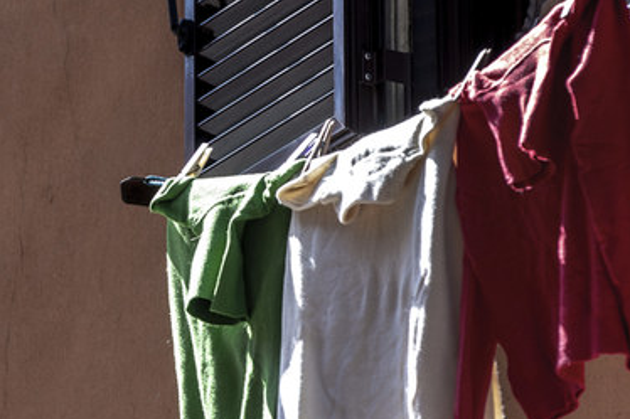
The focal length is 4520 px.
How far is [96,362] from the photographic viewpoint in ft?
29.0

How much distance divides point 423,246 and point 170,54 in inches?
118

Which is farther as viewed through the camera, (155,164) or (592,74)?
(155,164)

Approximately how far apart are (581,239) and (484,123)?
0.51 metres

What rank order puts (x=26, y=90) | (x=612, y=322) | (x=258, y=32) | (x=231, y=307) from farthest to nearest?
(x=26, y=90)
(x=258, y=32)
(x=231, y=307)
(x=612, y=322)

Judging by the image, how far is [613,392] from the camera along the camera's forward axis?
6.87 m

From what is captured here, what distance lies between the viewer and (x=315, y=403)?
20.1 ft

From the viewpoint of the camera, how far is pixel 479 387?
18.7 ft

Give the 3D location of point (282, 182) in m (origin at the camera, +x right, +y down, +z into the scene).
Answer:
(-0.05, -0.04, 6.54)

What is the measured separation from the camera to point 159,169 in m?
8.81

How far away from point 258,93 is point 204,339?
933mm

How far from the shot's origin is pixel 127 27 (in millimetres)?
9132

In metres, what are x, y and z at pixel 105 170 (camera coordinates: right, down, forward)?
(-0.42, -0.08, 9.07)

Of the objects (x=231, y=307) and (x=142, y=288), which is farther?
(x=142, y=288)

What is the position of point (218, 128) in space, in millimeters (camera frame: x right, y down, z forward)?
(-166, -139, 7762)

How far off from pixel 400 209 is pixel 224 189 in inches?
24.1

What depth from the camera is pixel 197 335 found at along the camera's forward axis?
6.76 m

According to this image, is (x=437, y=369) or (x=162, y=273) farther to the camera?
(x=162, y=273)

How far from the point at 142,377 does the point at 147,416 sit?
0.11m

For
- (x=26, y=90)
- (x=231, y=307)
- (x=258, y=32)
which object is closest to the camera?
(x=231, y=307)

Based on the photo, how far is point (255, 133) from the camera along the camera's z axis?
24.8ft

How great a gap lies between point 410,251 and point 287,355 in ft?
0.87

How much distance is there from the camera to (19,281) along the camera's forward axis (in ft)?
30.4
